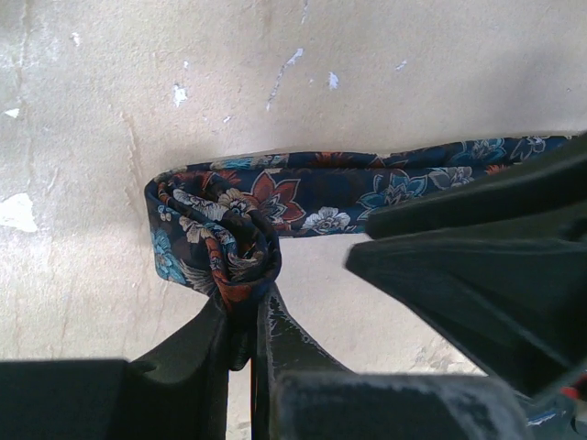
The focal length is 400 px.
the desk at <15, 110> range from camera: 0.14m
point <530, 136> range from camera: 0.24m
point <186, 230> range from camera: 0.14m
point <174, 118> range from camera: 0.17m
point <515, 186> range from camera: 0.14m
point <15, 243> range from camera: 0.16m
